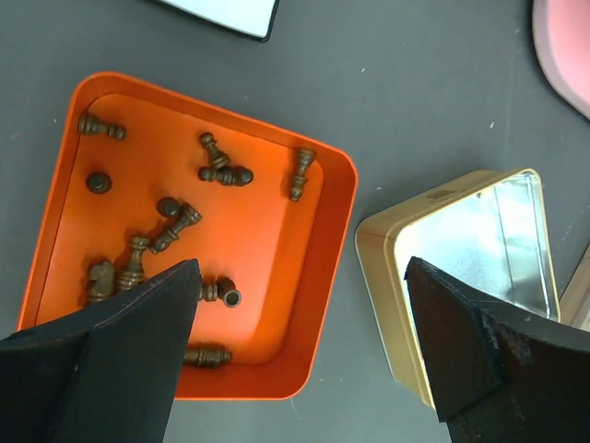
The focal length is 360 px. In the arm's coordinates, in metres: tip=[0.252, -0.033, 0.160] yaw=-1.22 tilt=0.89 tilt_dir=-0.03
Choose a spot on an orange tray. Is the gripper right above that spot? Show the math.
Orange tray: at (275, 245)
Going straight down, the gripper lands at: (226, 235)
Offset right in the picture ≈ 0.040 m
Offset up in the picture ≈ -0.009 m
Picture right, in the arm's axes = (cos(yaw), sin(yaw)) = (cos(-1.22), sin(-1.22)) = (0.344, -0.939)
Picture up, in the arm's axes = (-sin(yaw), cos(yaw)) = (0.939, 0.344)
Move = offset right × picture right + offset up × picture up = 0.040 × (0.344, -0.939) + (-0.009) × (0.939, 0.344) = (0.005, -0.041) m
Goal = tip + move = (0.252, -0.033) + (0.005, -0.041) = (0.257, -0.074) m
Length of the move = √(0.005² + (-0.041)²) = 0.041 m
Lined up (within 0.02 m)? 0.041 ≥ 0.02, so no
